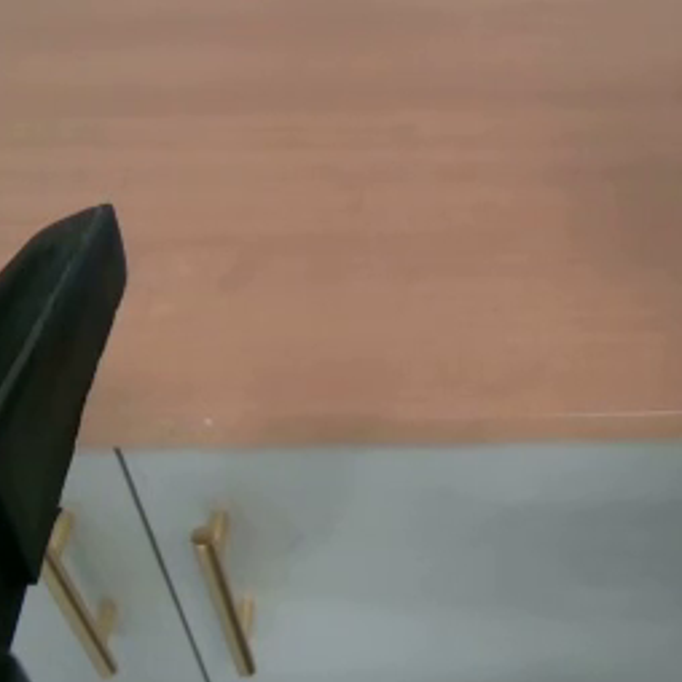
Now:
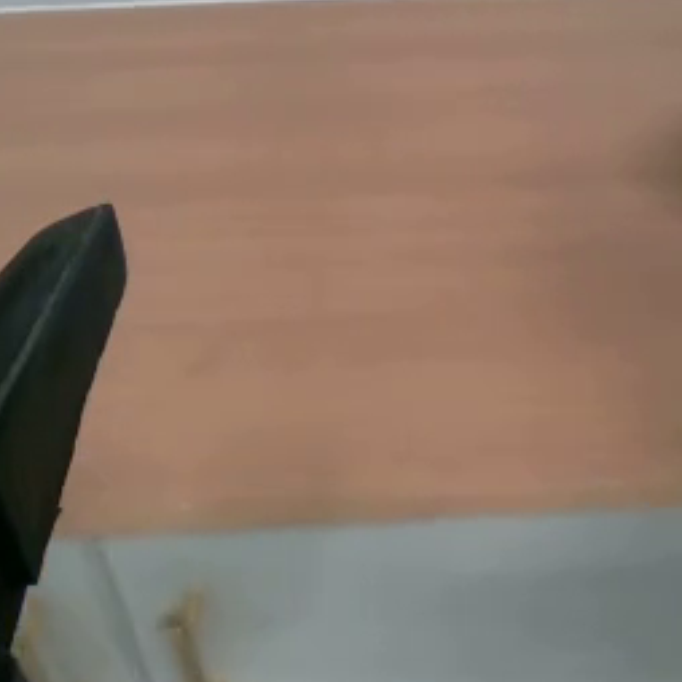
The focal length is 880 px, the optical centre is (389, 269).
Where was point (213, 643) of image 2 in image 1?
[239, 563]
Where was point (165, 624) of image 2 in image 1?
[191, 540]
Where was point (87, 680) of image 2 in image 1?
[114, 594]
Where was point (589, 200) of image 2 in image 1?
[645, 119]
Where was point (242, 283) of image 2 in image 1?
[276, 195]
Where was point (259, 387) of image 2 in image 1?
[290, 302]
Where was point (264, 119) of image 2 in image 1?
[303, 30]
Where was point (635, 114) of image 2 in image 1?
out of view
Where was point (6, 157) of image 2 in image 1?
[36, 63]
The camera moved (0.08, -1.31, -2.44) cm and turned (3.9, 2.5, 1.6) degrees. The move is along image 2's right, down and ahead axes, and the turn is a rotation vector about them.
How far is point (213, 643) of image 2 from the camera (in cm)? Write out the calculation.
Same point in image 1: (239, 563)
Lens distortion: small
With the camera's turn undone = (239, 563) rotated by (-3.9, -2.5, -1.6) degrees = (204, 639)
Disparity in x = 204 - 213 = -9 px, too small to triangulate
Depth ≈ 44.6 cm
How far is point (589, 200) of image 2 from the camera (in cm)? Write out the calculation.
Same point in image 1: (645, 119)
Lens distortion: small
With the camera's turn undone = (645, 119) rotated by (-3.9, -2.5, -1.6) degrees = (598, 175)
Disparity in y = 175 - 200 = -25 px
Pixels from centre = 175 - 269 = -94 px
Depth = (focal length · move down - pixels from centre · move ahead) / disparity = (880 · (-1.31) - (-94) · (-2.44)) / (-25) = (-1152.8 - 229.36) / (-25) = -1382.16 / (-25) = 55.3 cm
